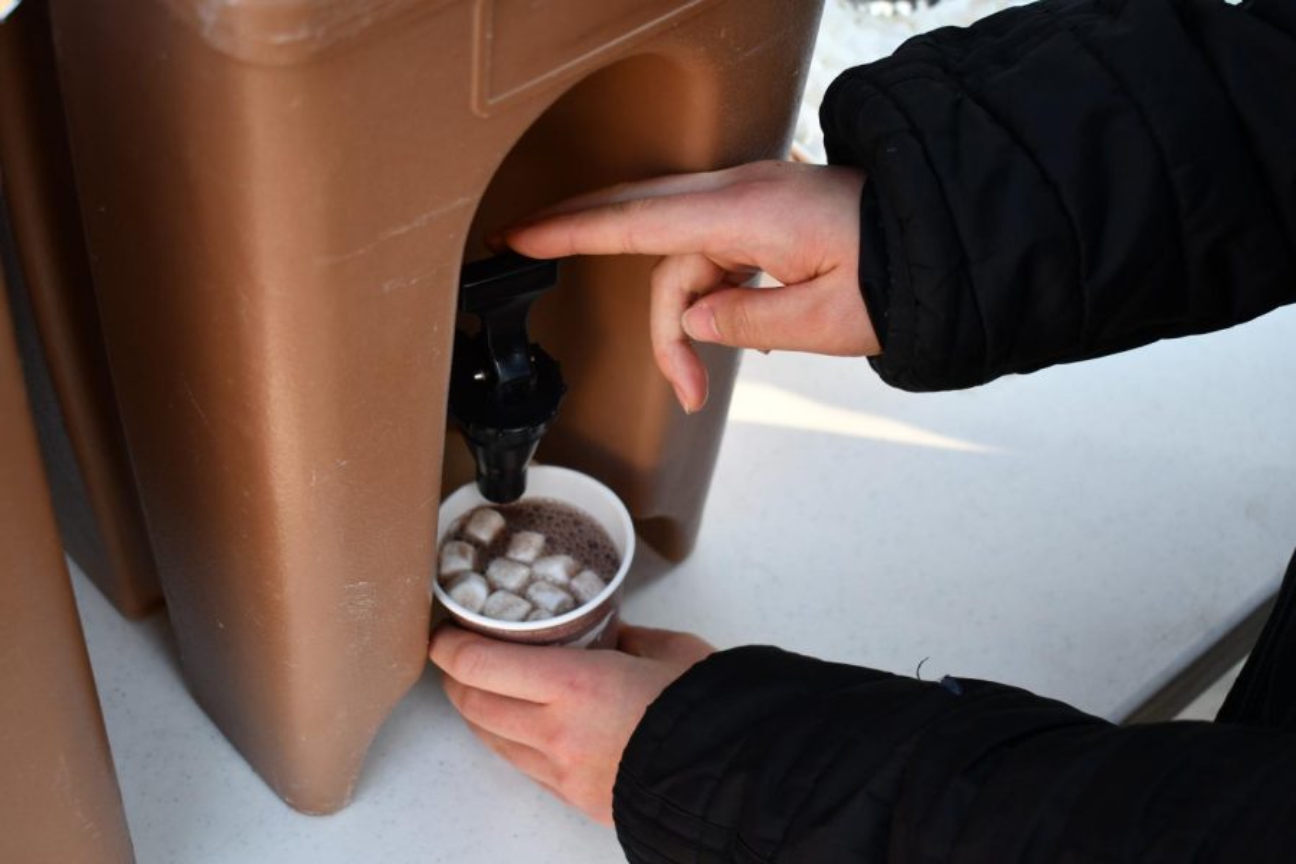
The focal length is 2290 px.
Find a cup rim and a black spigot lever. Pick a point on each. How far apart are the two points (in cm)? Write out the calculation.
Cup rim: pixel (556, 618), depth ≈ 92.7 cm
Black spigot lever: pixel (504, 372), depth ≈ 88.8 cm
Offset in the image plane ≈ 10.0 cm
Depth offset = 92.7 - 88.8 = 3.9 cm
Distance = √(offset in the image plane² + depth offset²) = √(10.0² + 3.9²) = 10.7 cm
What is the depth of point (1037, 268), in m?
0.839
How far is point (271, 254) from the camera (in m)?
0.732
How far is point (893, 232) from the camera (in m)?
0.833
